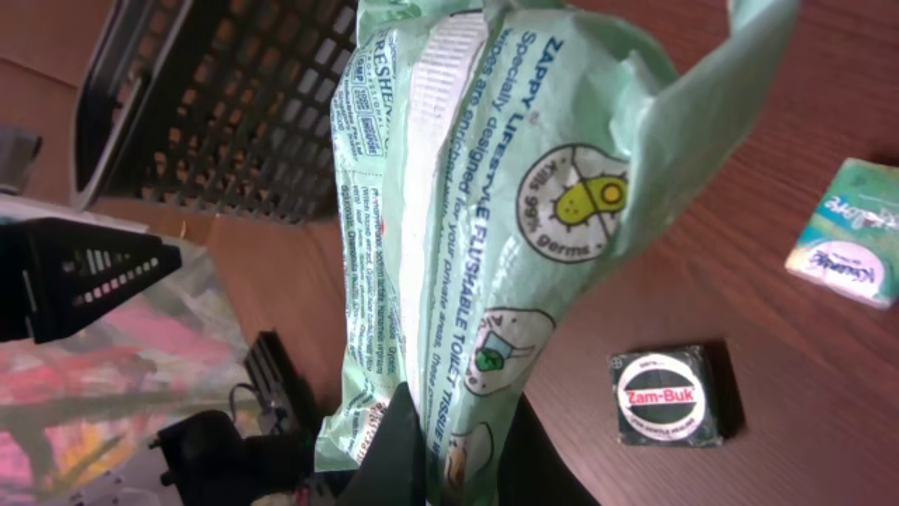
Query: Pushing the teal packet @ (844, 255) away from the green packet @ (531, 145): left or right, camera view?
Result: right
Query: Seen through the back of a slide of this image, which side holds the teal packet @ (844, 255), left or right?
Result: left
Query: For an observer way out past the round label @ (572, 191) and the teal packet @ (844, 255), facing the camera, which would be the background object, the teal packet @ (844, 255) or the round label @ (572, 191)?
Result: the round label
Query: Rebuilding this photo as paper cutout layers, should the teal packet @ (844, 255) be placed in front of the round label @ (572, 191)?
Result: no
